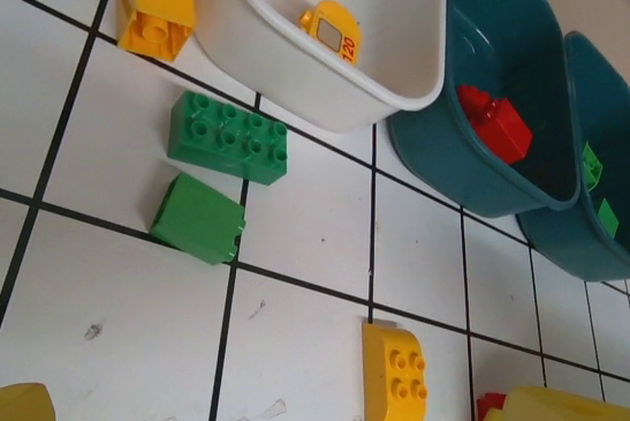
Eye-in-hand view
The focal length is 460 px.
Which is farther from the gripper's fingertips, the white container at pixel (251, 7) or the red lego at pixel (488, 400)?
red lego
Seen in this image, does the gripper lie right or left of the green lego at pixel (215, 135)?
right
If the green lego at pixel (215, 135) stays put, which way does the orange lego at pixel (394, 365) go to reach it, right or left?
left
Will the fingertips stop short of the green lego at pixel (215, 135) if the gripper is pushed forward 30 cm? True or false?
false
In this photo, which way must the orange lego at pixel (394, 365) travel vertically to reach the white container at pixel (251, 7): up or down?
up
